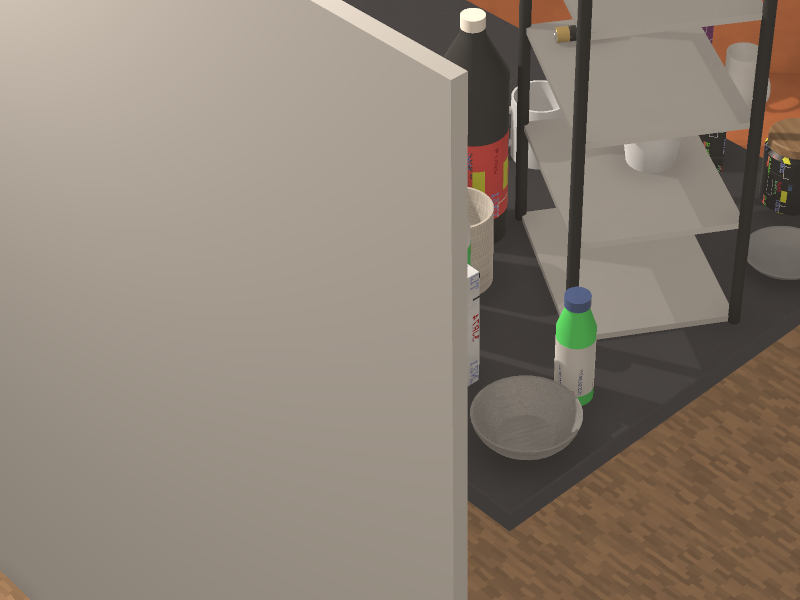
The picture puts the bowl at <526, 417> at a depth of 2.2m.
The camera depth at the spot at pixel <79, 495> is 2.8m.
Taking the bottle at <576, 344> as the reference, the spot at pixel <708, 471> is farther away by 1.2m.
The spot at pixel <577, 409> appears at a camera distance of 2.1m.
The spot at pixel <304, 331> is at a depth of 2.0m.
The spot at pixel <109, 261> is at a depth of 2.3m.
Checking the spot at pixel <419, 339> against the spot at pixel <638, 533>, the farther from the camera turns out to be the spot at pixel <638, 533>.
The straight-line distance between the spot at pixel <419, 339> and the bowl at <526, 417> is 0.3m.
